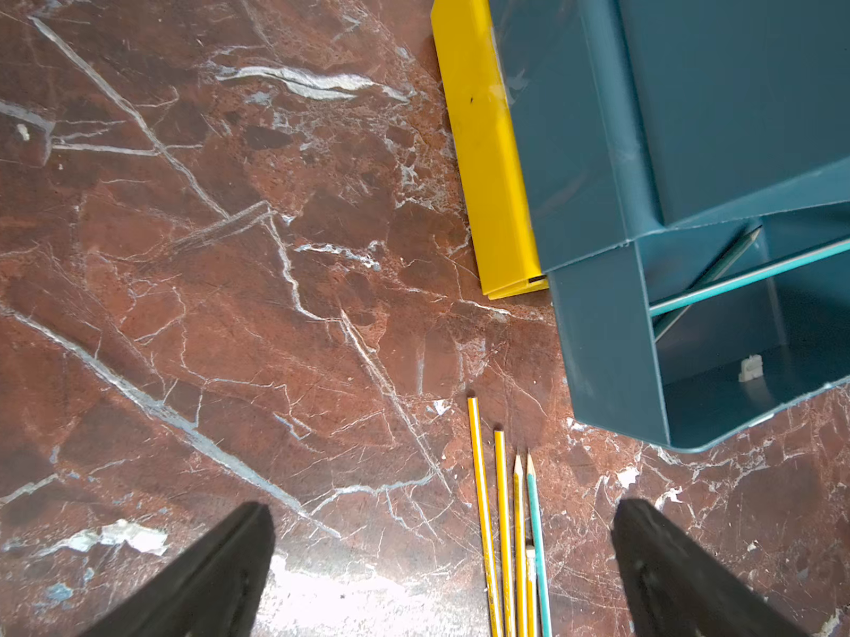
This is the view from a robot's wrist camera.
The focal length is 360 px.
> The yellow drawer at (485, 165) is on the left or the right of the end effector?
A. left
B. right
B. right
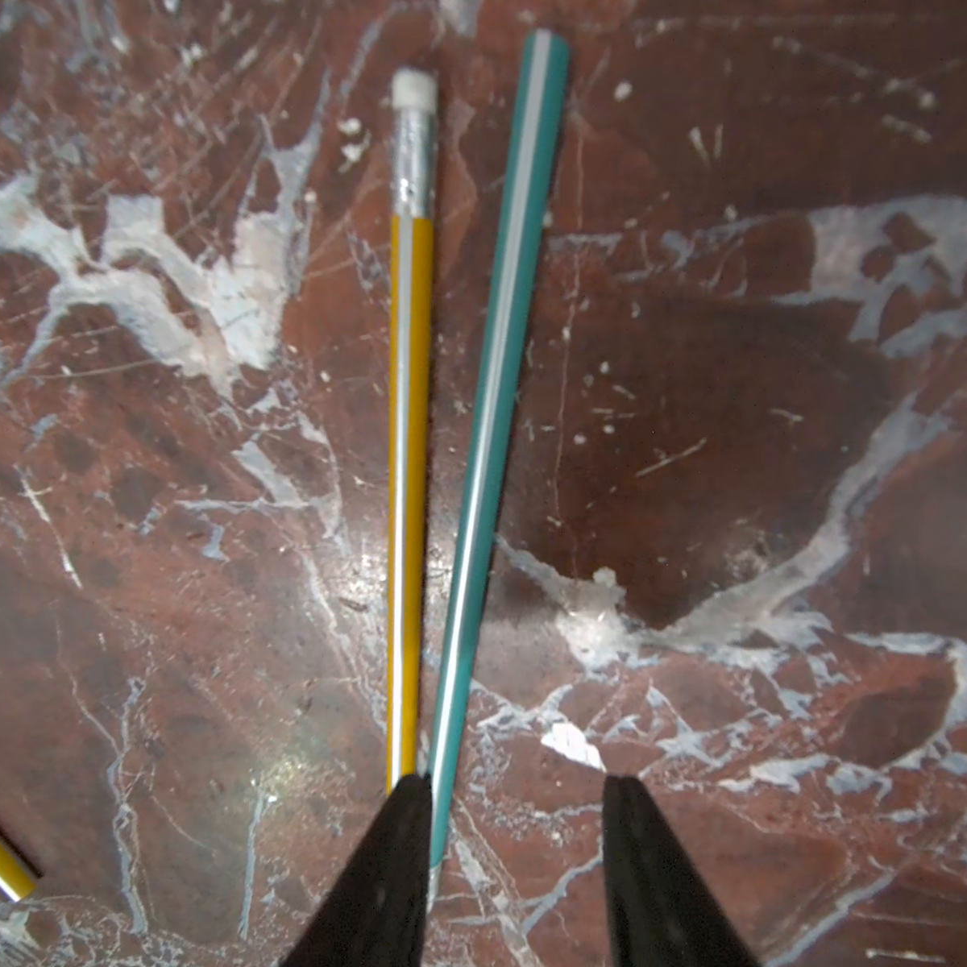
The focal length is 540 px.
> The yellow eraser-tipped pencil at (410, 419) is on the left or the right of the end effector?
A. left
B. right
A. left
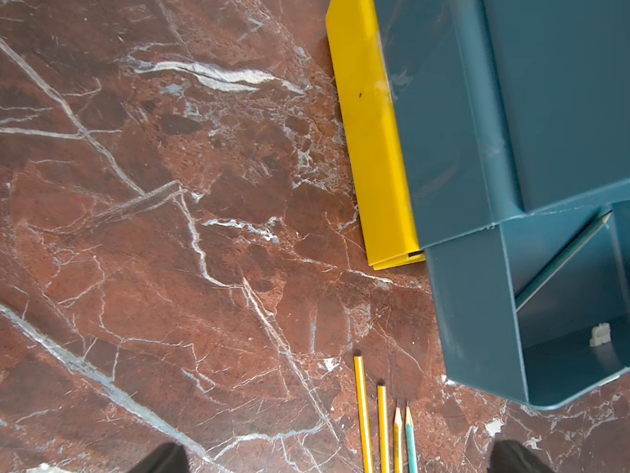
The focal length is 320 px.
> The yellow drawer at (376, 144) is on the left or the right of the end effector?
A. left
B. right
B. right
